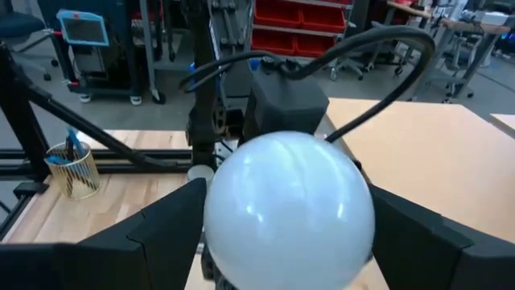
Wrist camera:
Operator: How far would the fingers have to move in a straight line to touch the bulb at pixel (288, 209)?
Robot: 3.3 cm.
